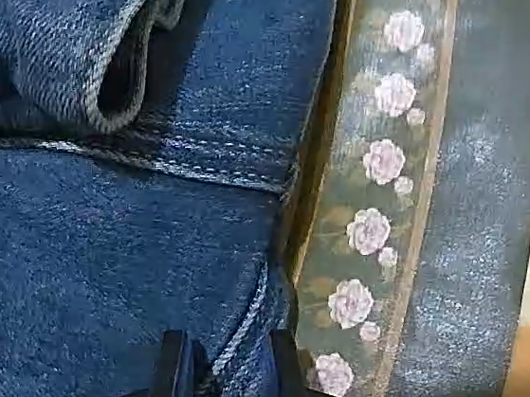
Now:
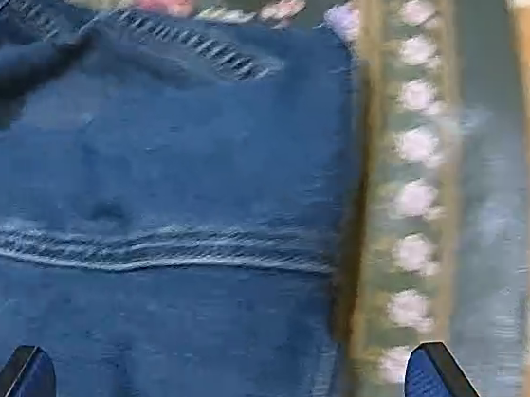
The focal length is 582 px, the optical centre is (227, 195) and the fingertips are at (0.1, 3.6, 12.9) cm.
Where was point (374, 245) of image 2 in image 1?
[339, 147]
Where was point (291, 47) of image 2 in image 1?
out of view
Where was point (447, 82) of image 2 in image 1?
out of view
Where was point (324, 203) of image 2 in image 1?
[278, 93]
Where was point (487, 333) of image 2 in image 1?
[467, 276]
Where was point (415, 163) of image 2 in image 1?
[400, 52]
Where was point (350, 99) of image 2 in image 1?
out of view
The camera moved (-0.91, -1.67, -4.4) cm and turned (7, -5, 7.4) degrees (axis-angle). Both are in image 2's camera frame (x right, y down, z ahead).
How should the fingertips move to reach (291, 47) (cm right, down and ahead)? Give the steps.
Match in image 1: out of view, so can't triangulate
Depth by eye ≈ 22.3 cm
Right of the camera = (x − centre x) × depth ÷ focal length = (291 − 227) × 22.3 ÷ 582 = 2.5 cm
Down from the camera = (y − centre y) × depth ÷ focal length = (47 − 195) × 22.3 ÷ 582 = -5.7 cm
From the fingertips = (right, down, depth) − fingertips = (2.5, -5.7, 22.3) − (0.1, 3.6, 12.9) = (2.4, -9.3, 9.4) cm
If I closed now, would that point be between the fingertips? no
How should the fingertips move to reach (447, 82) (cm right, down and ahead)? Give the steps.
Match in image 1: out of view, so can't triangulate
Depth by eye ≈ 19.6 cm
Right of the camera ≈ 7.9 cm
Down from the camera ≈ -4.1 cm
From the fingertips = (right, down, depth) − fingertips = (7.9, -4.1, 19.6) − (0.1, 3.6, 12.9) = (7.8, -7.7, 6.7) cm
If I closed now, would that point be between the fingertips? no
